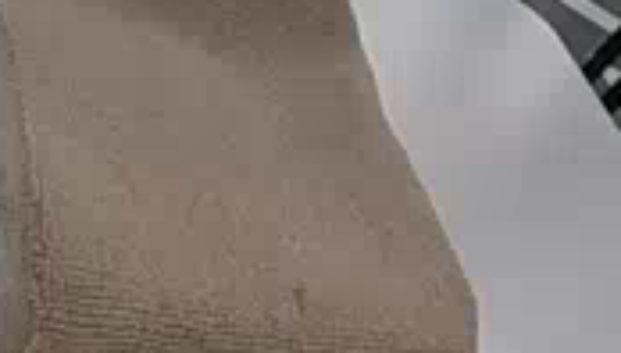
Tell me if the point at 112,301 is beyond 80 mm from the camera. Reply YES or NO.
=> YES.
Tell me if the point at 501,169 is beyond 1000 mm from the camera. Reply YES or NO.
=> NO.
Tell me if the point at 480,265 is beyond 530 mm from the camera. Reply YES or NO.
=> NO.
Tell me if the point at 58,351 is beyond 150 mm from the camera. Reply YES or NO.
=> YES.
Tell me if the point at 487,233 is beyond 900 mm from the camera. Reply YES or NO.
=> NO.
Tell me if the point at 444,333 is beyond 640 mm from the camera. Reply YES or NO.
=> NO.
